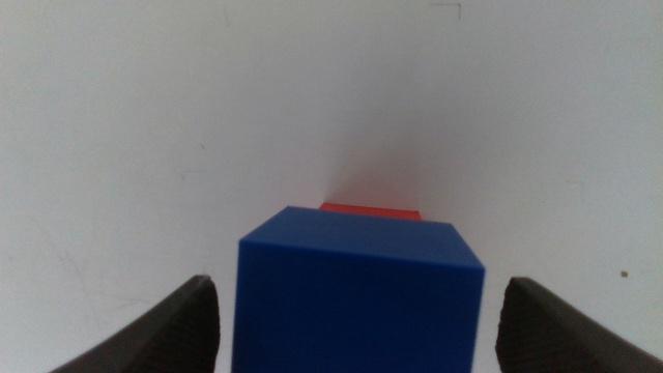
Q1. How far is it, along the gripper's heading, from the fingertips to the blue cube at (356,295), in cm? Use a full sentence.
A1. Only counting the approach direction, the blue cube at (356,295) is forward of the fingertip plane by 1.9 centimetres.

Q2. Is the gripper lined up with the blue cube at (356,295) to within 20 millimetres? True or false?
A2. True

